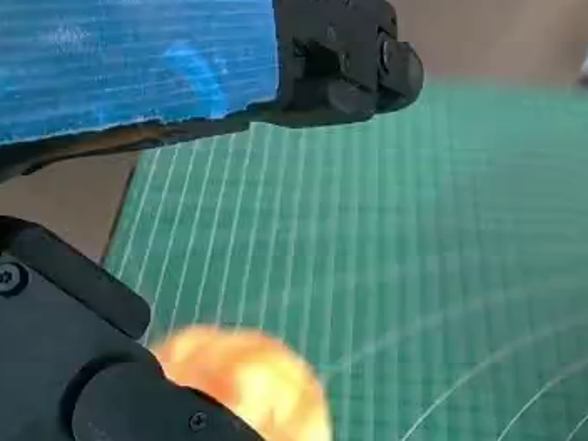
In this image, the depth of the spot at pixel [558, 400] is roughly 27.3 cm.
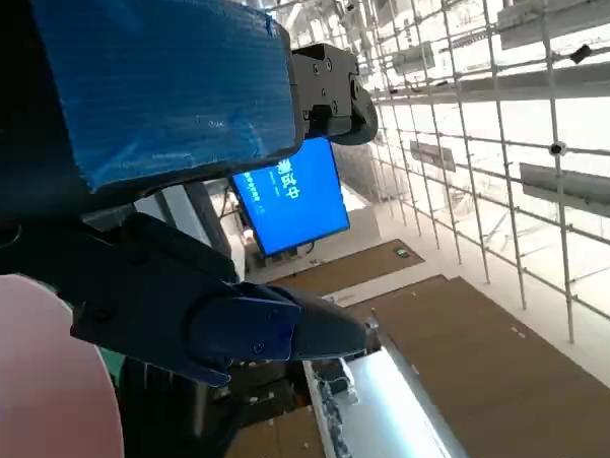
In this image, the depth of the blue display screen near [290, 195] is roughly 133.8 cm.
